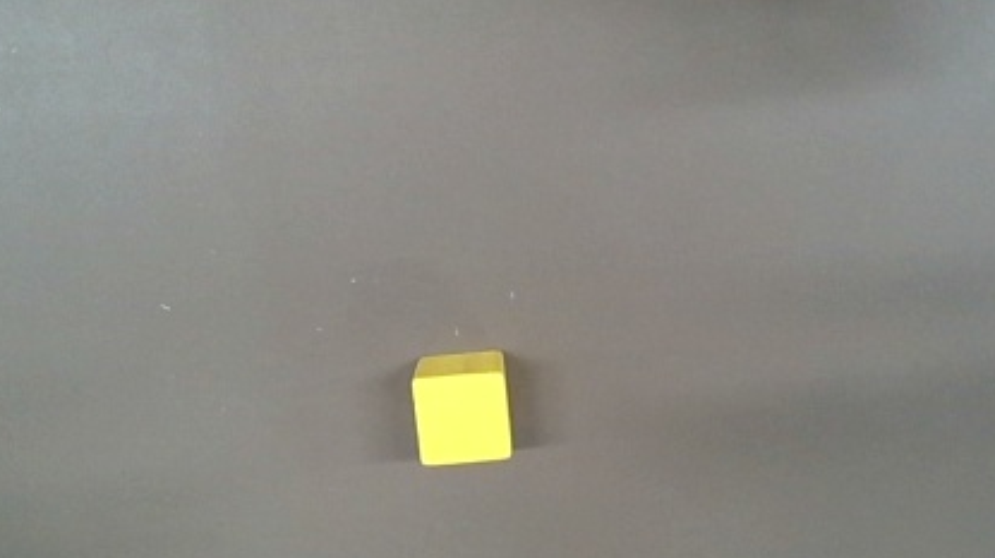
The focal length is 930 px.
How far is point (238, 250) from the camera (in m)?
0.53
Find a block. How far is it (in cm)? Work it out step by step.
Pixel: (461, 408)
Opposite edges: (456, 352), (468, 462)
Apparent size = √((468 − 456)² + (462 − 352)²) = 111 px
True size ≈ 6.1 cm
Depth = focal length × true size ÷ apparent size = 930 × 6.1 ÷ 111 = 51.1 cm
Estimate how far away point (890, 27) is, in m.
0.50
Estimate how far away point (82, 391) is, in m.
0.54
